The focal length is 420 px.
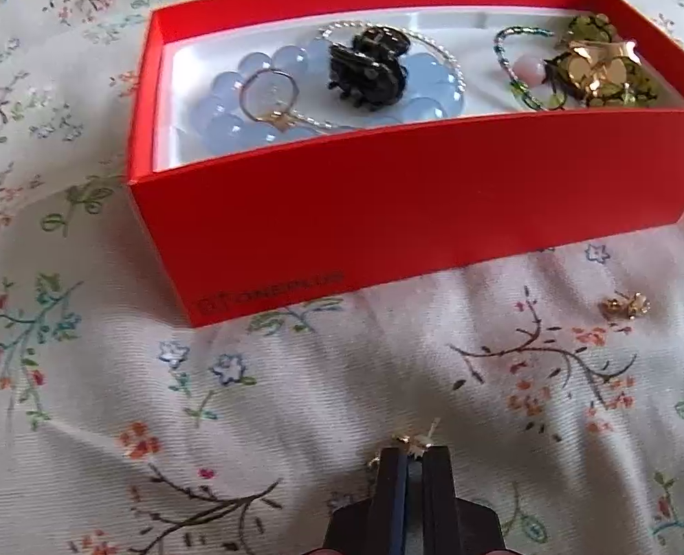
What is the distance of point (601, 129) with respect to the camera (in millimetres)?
112

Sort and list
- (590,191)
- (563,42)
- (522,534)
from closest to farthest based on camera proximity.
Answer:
(522,534)
(590,191)
(563,42)

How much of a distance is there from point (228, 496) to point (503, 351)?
0.267 feet

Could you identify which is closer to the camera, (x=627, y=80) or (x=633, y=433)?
(x=633, y=433)

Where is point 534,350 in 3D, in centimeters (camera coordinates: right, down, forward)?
(5.3, 2.0, 12.9)

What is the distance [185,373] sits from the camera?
12.9 cm

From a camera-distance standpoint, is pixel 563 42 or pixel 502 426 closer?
pixel 502 426

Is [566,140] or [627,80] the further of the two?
[627,80]

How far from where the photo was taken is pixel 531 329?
0.437ft

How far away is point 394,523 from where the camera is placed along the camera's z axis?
83 mm

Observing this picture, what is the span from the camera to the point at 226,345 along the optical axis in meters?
0.134

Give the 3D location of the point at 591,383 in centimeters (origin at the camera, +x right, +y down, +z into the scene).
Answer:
(6.8, 2.9, 12.3)

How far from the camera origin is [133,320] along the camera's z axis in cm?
13.6

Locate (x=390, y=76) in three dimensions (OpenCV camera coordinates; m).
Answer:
(0.012, -0.057, 0.133)

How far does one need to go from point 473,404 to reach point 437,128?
6.9 cm

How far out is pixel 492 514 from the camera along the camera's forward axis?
86 mm

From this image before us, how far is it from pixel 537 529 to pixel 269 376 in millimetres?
79

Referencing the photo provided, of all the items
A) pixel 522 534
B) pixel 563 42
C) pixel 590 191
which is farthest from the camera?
pixel 563 42

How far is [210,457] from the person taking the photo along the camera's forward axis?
11.5 centimetres

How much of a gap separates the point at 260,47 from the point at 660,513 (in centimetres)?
18.4

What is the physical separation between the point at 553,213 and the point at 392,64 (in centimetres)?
6.3

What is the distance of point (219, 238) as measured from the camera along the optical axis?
0.379 ft

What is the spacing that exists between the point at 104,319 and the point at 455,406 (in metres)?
0.102
